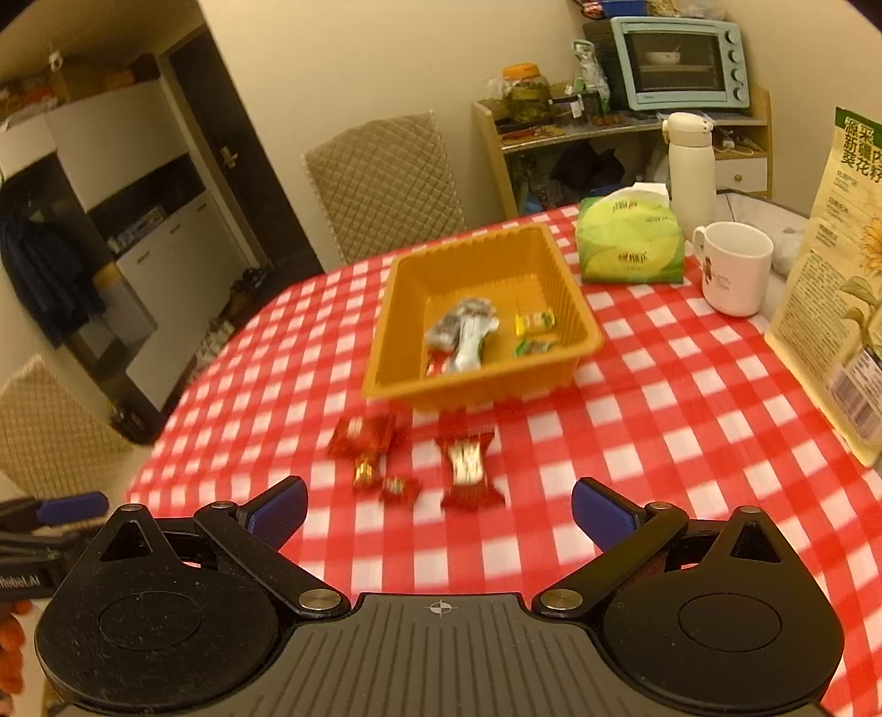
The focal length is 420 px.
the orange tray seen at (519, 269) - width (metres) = 0.21
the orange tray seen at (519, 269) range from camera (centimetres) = 53
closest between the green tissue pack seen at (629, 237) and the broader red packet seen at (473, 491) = broader red packet
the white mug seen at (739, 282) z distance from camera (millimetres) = 328
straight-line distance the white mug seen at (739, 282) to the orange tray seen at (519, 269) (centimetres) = 29
